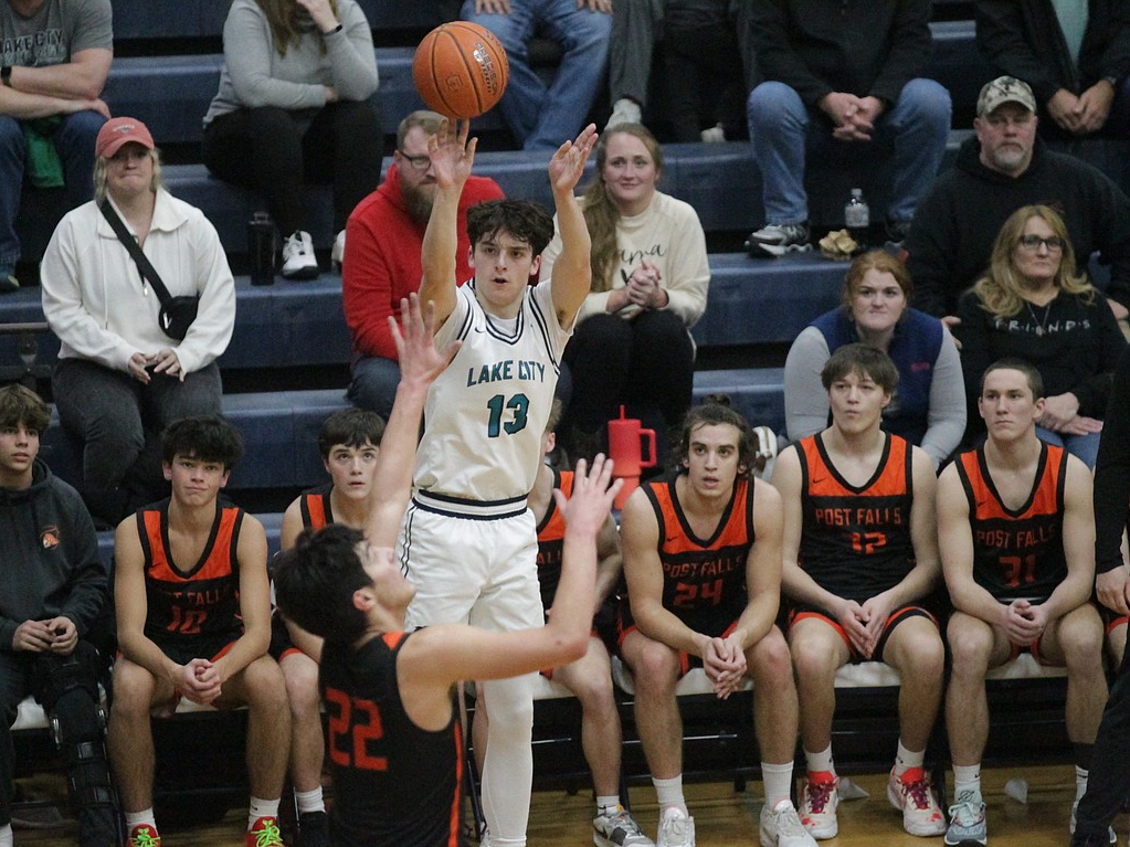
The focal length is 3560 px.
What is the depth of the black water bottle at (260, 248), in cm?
1615.6
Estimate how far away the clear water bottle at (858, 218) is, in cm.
1718.7
